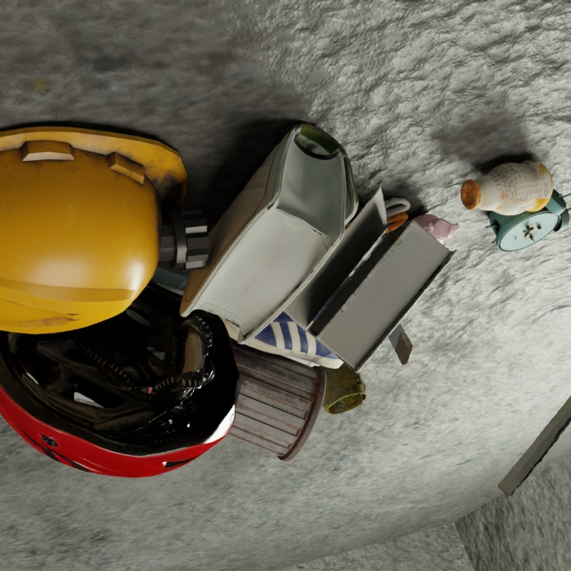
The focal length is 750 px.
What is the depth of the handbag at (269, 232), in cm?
75.5
